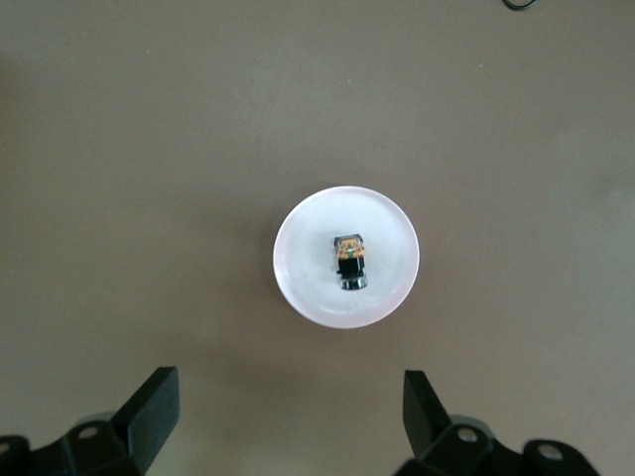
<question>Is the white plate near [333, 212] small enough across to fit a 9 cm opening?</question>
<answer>no</answer>
